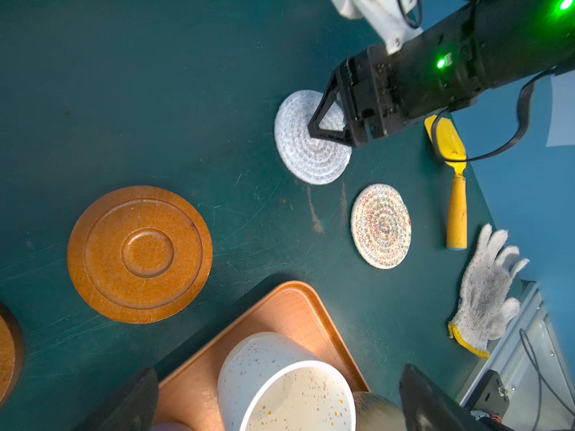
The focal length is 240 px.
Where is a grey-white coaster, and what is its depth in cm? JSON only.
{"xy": [380, 222], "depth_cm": 32.0}
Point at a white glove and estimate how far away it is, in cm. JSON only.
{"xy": [485, 313], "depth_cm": 39.2}
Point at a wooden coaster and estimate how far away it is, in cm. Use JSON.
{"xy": [140, 250], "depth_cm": 20.6}
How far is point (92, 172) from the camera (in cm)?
20.0
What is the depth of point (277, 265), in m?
0.262
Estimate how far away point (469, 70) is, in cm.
15.9
